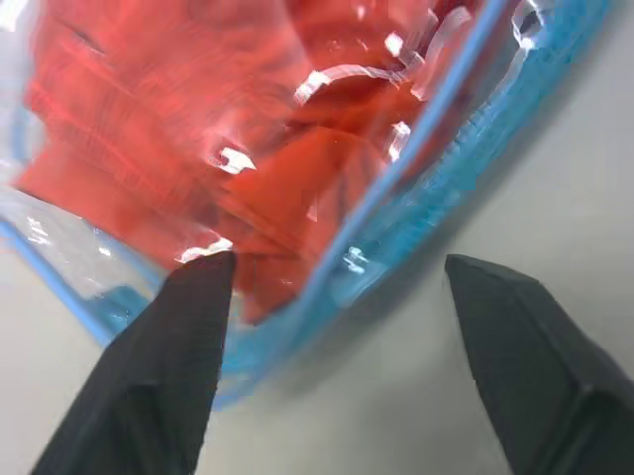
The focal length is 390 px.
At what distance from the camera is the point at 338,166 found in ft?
0.31

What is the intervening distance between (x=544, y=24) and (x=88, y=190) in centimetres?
13.2

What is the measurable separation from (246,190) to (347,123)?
0.03 m

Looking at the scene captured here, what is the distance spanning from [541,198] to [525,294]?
0.03 meters

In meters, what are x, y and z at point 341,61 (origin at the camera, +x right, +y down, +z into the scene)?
(0.006, -0.043, 0.094)

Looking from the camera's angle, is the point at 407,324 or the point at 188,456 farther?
the point at 407,324

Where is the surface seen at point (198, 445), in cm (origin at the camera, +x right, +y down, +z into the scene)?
(-2.3, 4.0, 7.5)

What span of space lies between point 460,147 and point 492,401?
0.05 metres

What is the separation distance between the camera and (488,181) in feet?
0.31

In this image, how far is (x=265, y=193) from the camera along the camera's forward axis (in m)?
0.10

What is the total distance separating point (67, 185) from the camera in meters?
0.13

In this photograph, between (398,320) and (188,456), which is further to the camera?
(398,320)

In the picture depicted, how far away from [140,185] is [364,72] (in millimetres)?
72

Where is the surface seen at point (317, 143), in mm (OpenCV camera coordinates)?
(0, -23, 93)

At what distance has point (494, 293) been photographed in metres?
0.08

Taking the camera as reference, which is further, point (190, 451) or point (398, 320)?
point (398, 320)

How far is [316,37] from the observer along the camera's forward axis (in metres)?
0.10

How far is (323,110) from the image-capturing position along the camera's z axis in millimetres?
94

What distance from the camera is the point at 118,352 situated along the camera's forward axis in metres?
0.07

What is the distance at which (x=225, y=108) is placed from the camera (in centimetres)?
10.4
